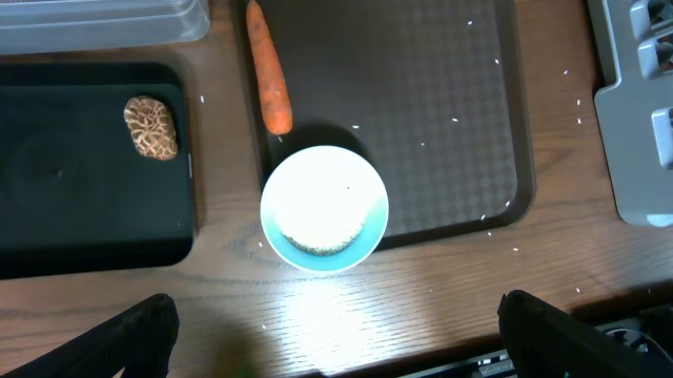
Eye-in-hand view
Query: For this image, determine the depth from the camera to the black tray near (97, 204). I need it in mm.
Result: 335 millimetres.
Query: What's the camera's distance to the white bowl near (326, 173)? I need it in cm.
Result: 34.9 centimetres.
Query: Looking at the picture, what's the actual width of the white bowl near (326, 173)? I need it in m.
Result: 0.119 metres.
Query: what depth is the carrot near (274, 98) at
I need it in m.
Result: 0.329 metres.
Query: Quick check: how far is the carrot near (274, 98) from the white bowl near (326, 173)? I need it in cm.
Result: 8.9 centimetres.
